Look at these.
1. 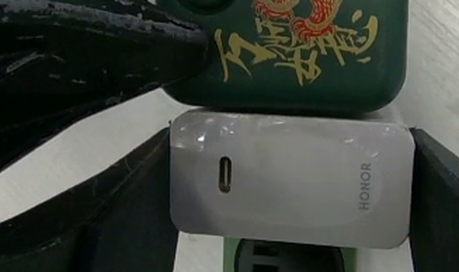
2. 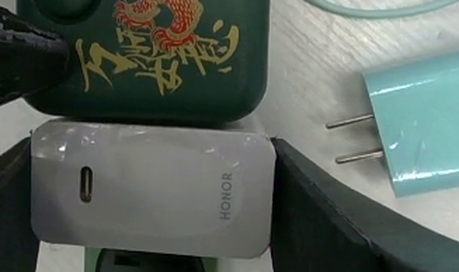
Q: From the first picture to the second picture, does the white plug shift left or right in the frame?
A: left
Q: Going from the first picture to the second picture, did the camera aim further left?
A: no
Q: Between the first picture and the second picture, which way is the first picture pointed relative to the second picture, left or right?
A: left
